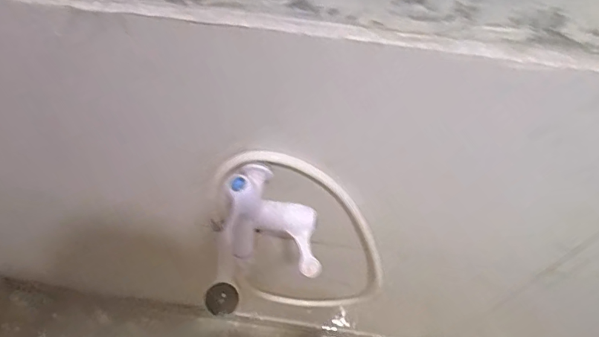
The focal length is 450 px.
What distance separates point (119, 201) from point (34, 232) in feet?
1.071

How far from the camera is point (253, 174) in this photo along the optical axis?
568 mm

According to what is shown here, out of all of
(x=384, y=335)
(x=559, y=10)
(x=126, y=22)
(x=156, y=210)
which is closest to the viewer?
(x=559, y=10)

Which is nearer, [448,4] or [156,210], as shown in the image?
[448,4]

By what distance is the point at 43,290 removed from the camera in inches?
52.47

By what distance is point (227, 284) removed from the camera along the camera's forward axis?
80.8 centimetres

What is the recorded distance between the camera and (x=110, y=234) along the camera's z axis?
0.959 m

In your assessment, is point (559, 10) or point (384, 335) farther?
point (384, 335)

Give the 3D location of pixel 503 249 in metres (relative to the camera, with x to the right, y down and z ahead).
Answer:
(0.401, 0.158, 0.874)

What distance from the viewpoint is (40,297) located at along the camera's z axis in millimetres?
1323

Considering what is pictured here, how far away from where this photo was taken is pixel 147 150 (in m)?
0.679

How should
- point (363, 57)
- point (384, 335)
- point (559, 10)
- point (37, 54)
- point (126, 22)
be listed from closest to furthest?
point (559, 10) → point (126, 22) → point (37, 54) → point (363, 57) → point (384, 335)

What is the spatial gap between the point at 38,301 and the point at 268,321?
69.0 centimetres

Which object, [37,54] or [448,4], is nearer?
[448,4]

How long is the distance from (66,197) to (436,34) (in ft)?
2.415

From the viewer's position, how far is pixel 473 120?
0.674 metres

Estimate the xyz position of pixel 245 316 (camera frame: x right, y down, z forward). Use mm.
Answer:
(-153, 419, 1262)

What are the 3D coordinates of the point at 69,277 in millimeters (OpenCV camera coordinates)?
(-642, 304, 1244)

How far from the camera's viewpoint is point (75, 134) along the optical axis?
661 millimetres

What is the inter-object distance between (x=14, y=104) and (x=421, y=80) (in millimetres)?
560

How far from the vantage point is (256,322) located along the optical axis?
126.2 cm

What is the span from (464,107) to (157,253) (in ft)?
2.205

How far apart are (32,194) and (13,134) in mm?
199
